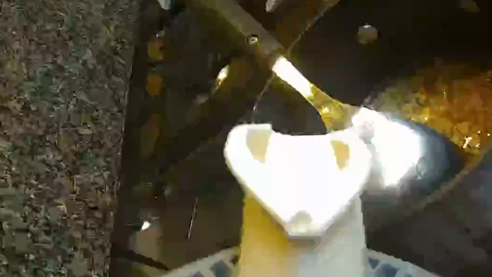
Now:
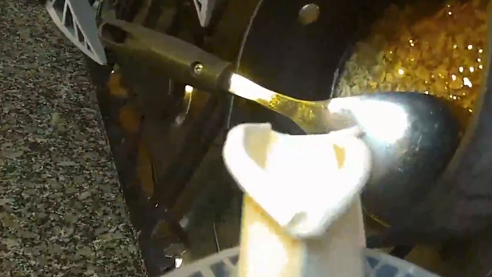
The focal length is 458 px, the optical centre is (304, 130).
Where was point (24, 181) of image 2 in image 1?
[37, 95]
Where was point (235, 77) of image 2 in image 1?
[282, 60]
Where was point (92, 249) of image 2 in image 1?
[71, 182]
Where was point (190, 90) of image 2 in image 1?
[224, 74]
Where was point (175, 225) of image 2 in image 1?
[159, 191]
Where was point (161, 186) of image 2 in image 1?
[160, 149]
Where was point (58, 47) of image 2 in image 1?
out of view
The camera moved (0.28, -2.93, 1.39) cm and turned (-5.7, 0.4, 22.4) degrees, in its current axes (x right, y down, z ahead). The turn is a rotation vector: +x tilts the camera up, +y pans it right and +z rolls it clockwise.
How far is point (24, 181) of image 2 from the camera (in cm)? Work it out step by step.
Match in image 1: (37, 95)
Lens distortion: too large to triangulate
Estimated depth ≈ 58.0 cm
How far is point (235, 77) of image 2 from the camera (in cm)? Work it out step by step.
Match in image 1: (282, 60)
Lens distortion: small
Corrected for the turn = (282, 60) rotated by (5.7, -0.4, -22.4) degrees = (244, 28)
Parallax in y = 28 − 77 = -49 px
Pixels from centre = 28 − 130 = -102 px
Depth = (focal length × move down − pixels from centre × move ahead) / parallax = (458 × (-2.93) − (-102) × 1.39) / (-49) = (-1341.94 − (-141.78)) / (-49) = -1200.16 / (-49) = 24.5 cm
